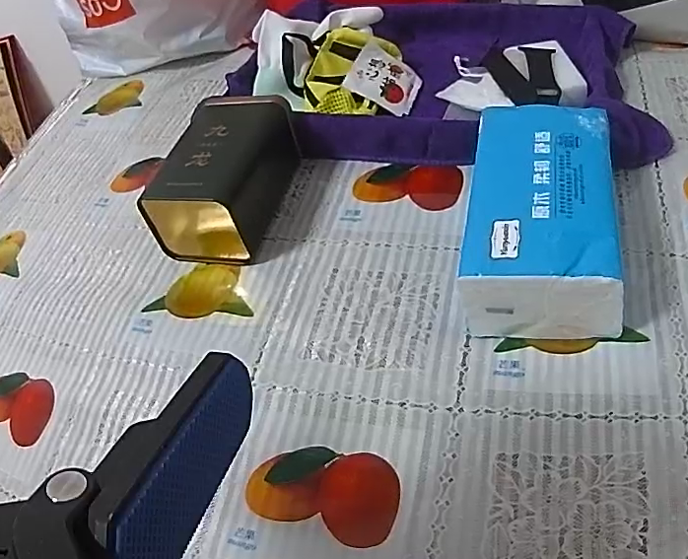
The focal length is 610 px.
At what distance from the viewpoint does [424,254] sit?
402 mm

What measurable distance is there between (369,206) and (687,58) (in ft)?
1.13

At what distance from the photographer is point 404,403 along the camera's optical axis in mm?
330

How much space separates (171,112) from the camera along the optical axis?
602 mm

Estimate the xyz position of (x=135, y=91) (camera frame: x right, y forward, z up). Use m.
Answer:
(-0.251, 0.654, 0.205)

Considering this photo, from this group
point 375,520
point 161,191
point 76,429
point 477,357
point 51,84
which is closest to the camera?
point 375,520

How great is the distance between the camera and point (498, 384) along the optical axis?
0.32m

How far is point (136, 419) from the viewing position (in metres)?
0.36

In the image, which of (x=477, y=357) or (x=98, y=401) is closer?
(x=477, y=357)

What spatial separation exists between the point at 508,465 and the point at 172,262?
0.29 m

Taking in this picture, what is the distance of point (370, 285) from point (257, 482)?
0.482ft

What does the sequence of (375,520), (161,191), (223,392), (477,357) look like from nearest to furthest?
(223,392) < (375,520) < (477,357) < (161,191)

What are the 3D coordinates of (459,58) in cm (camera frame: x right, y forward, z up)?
(10.5, 53.4, 20.6)

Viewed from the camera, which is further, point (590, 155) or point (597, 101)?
point (597, 101)

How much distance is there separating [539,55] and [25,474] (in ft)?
1.67

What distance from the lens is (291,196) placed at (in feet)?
1.54

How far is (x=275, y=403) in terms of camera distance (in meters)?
0.35

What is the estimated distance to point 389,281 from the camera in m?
0.39

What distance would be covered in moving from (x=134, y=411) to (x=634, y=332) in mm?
309

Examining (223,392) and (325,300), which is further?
(325,300)

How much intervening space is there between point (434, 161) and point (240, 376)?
1.197ft

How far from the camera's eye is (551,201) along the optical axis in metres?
0.32

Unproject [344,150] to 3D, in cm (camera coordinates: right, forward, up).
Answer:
(-0.1, 47.5, 10.1)
